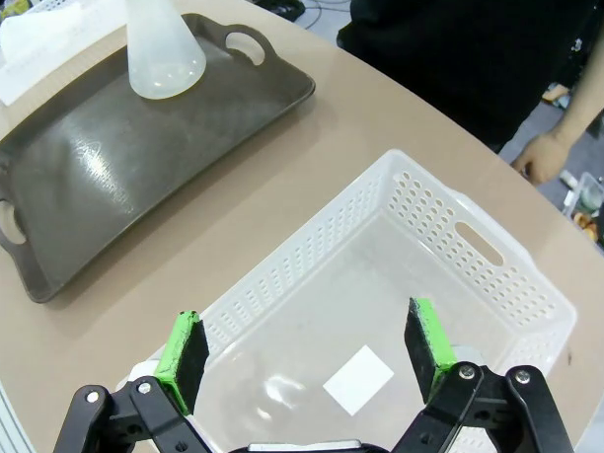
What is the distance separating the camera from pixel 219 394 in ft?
0.894

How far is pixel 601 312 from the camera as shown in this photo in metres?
0.298

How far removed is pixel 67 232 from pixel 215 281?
0.605 feet

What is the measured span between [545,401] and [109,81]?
1.847 feet

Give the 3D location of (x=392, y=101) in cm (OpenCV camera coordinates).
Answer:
(11.2, -15.6, 41.9)

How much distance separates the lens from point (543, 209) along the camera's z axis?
35.4cm

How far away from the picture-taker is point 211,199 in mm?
356

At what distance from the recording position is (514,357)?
0.270 metres

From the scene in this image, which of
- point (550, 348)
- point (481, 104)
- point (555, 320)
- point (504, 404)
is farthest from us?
point (481, 104)

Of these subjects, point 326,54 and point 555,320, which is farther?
point 326,54

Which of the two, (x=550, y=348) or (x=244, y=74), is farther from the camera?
(x=244, y=74)

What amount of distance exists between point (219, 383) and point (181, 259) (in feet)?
0.399

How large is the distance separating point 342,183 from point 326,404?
21.4cm

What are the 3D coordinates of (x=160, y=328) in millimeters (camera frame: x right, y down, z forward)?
(-128, 91, 297)

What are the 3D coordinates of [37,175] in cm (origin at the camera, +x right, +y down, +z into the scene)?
(-34.2, -6.8, 37.1)

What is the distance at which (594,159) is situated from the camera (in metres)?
1.564

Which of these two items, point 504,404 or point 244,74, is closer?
point 504,404

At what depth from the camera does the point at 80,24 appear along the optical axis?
1.452 feet

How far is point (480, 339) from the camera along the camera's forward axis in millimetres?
293

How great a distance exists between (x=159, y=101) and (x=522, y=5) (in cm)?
47.9

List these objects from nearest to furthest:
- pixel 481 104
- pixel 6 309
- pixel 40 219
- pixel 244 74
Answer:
pixel 6 309 < pixel 40 219 < pixel 244 74 < pixel 481 104

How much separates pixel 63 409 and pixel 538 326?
17.65 inches

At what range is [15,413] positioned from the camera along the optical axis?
9.74 inches
